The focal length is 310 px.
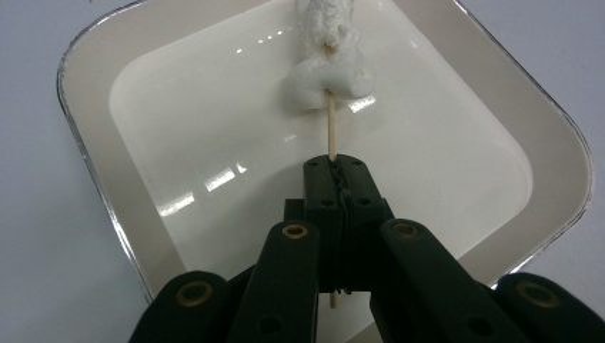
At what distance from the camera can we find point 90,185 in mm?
114

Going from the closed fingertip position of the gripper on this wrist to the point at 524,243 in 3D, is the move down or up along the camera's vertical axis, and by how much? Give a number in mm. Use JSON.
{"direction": "down", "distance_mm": 18}

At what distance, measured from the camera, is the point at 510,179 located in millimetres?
121

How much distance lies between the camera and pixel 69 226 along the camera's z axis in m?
0.109

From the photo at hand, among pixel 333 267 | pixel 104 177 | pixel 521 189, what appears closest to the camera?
pixel 333 267

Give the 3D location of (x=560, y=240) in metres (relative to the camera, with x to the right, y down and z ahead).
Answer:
(0.097, 0.026, 0.116)

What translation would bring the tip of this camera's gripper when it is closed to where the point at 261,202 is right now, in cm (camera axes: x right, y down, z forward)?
(-2.4, 0.4, 0.0)

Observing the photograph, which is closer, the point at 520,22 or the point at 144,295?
the point at 144,295

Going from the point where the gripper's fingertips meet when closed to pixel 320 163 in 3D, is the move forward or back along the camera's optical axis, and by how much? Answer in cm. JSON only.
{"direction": "back", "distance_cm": 1.7}

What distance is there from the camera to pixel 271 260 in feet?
0.199

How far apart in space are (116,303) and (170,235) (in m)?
0.027

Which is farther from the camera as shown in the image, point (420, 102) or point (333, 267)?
point (420, 102)

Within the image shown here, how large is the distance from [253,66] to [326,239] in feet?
0.288

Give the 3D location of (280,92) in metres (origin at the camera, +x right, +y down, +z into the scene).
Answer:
(-0.009, -0.033, 0.129)

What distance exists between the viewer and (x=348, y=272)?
78 mm

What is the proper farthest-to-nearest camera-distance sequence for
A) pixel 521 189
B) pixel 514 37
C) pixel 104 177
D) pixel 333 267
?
pixel 514 37, pixel 521 189, pixel 104 177, pixel 333 267

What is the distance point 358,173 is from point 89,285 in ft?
0.317

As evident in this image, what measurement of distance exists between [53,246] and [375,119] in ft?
0.417

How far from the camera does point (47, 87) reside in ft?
0.415

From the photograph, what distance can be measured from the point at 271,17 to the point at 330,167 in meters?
0.087

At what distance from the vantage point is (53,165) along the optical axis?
11.6cm

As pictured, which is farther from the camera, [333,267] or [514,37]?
[514,37]

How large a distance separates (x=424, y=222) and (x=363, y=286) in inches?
1.82

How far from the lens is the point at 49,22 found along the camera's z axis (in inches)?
5.38

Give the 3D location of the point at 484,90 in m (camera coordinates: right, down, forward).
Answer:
(0.075, -0.034, 0.127)

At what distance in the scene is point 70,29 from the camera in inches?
5.36

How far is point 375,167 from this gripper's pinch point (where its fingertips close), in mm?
22
